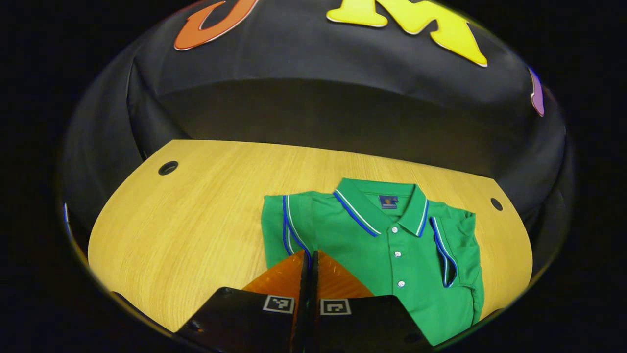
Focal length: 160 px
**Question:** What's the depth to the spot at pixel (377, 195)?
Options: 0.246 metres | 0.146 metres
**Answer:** 0.246 metres

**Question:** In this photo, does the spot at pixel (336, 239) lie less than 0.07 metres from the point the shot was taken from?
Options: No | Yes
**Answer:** No

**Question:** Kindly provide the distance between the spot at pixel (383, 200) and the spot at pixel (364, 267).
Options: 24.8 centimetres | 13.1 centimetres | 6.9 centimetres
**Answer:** 13.1 centimetres

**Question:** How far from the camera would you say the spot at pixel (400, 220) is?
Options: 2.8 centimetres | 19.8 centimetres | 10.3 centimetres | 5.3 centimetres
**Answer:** 19.8 centimetres

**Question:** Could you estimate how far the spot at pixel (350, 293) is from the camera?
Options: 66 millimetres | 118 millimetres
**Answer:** 66 millimetres

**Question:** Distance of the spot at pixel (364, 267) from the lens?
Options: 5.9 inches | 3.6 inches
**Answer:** 5.9 inches

